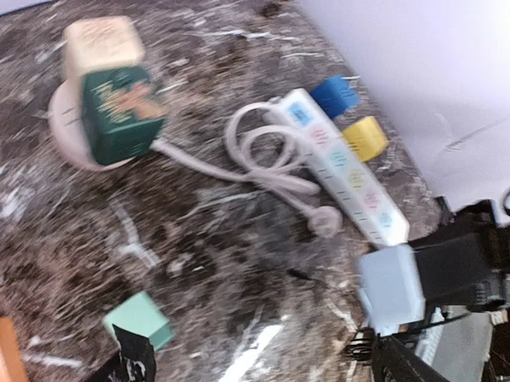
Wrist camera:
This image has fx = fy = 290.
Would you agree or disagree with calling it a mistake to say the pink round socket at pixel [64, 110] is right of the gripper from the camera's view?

agree

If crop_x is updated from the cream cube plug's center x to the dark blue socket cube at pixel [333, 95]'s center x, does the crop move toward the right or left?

right

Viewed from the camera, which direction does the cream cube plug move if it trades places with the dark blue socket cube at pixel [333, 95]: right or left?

right

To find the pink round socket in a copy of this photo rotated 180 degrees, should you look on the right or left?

right

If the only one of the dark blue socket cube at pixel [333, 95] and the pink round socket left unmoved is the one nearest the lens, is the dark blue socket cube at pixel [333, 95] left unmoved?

no

